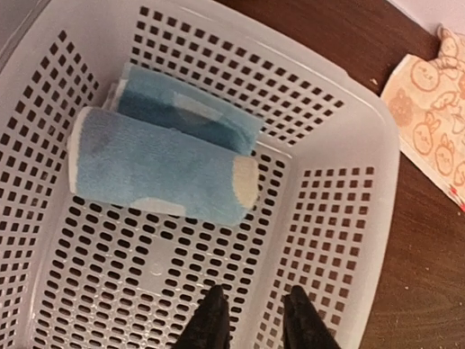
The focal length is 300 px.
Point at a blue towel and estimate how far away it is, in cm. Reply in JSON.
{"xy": [129, 162], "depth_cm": 18.4}
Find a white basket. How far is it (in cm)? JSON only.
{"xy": [60, 270], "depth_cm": 19.7}
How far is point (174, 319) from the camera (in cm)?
22.2
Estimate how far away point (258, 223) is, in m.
0.27
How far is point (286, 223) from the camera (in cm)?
26.9
